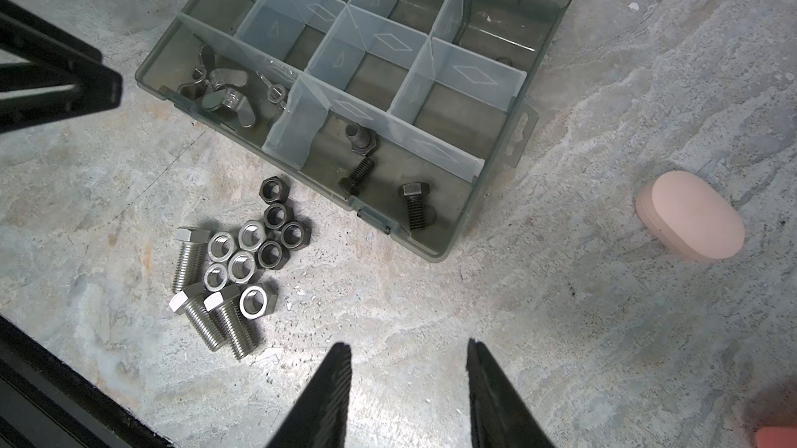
Tell me which way, left or right, the TCP should go for the black nut @ (275,189).
left

Estimate the distance between the fingertips and the black screw @ (413,191). I need it in millimetres. Just the number.
144

How far does the arm still need to advance before the fingertips are even with the black nut @ (275,189) (millimetres)? Just the number.
181

